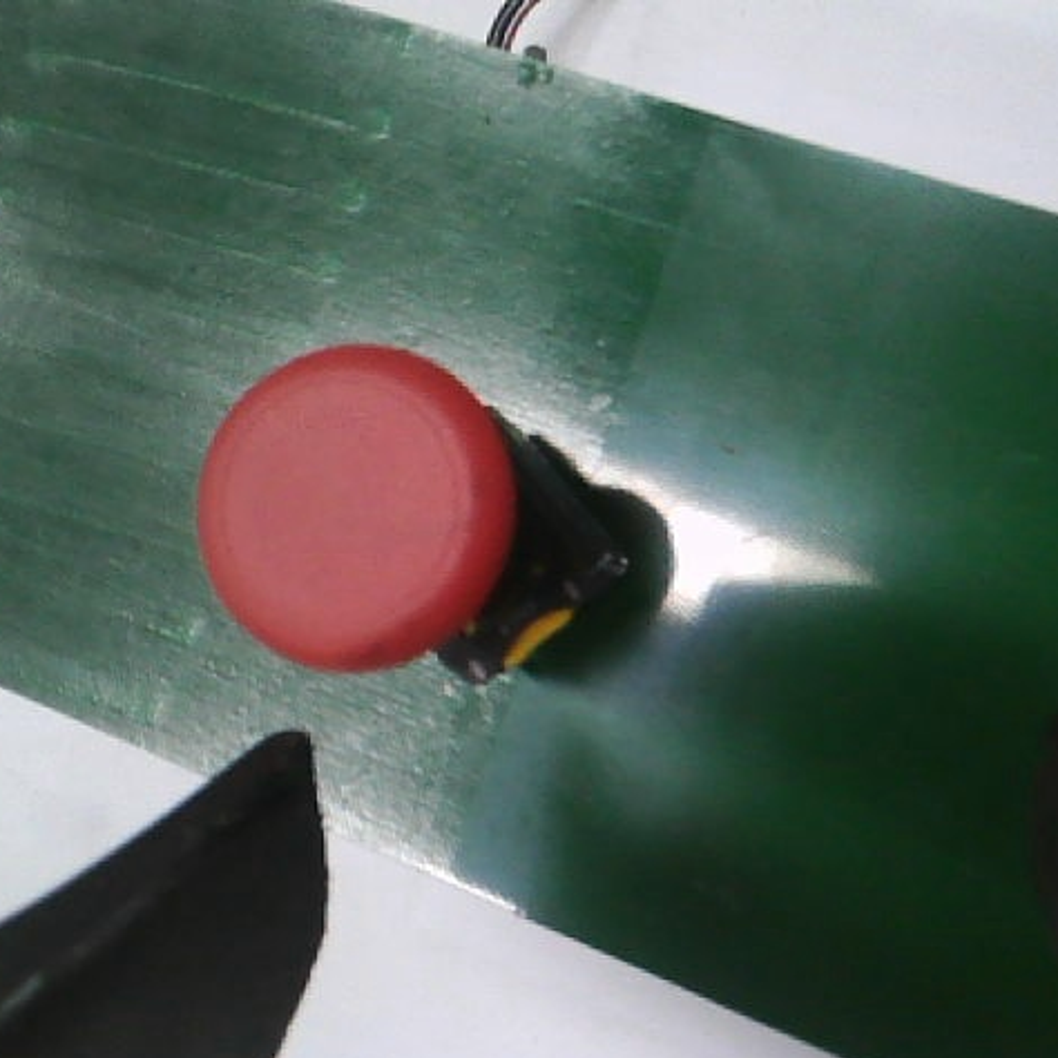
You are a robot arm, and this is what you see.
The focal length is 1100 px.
**Check whether the width of the red button is under 0.052 metres. (Y/N)**
Y

**How far from the camera would you say the red button is?**
roughly 0.130 metres

